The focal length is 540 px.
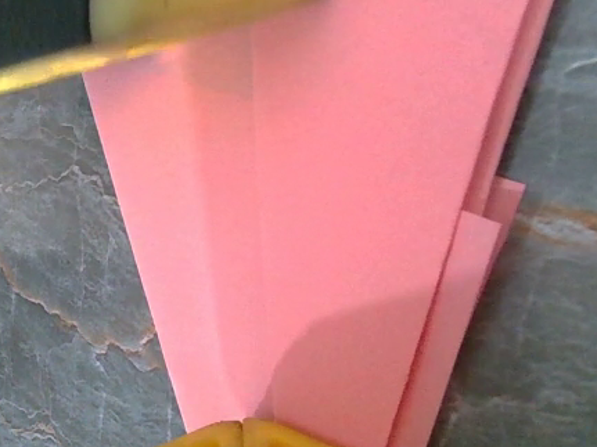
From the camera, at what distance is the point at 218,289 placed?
9.8cm

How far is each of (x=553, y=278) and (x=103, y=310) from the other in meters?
0.092

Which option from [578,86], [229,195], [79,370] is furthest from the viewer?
[79,370]

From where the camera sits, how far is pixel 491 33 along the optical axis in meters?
0.070

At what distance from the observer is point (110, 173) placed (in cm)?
11.7

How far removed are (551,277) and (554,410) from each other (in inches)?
0.63

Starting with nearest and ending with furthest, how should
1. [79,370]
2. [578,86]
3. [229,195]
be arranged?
[578,86] → [229,195] → [79,370]

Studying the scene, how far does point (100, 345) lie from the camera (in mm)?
120

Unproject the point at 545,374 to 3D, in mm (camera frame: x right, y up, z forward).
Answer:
(30, -18, 67)

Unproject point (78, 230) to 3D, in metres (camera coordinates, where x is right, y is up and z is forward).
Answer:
(-0.053, -0.002, 0.125)

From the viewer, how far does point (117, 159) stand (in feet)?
0.375

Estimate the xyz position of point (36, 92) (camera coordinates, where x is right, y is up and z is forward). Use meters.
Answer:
(-0.068, 0.034, 0.135)

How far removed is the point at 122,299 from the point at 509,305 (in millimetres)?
79

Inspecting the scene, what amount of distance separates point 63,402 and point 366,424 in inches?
3.41

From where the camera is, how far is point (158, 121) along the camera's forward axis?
0.352 feet

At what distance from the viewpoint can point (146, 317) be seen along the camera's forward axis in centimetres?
11.0

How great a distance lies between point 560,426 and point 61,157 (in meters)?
0.116

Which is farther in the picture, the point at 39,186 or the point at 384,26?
the point at 39,186

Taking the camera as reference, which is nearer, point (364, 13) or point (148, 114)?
point (364, 13)

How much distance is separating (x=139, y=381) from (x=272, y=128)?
0.203ft

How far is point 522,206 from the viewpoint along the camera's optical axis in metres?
0.069

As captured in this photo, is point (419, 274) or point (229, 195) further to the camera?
point (229, 195)

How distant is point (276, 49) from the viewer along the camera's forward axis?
0.089 m
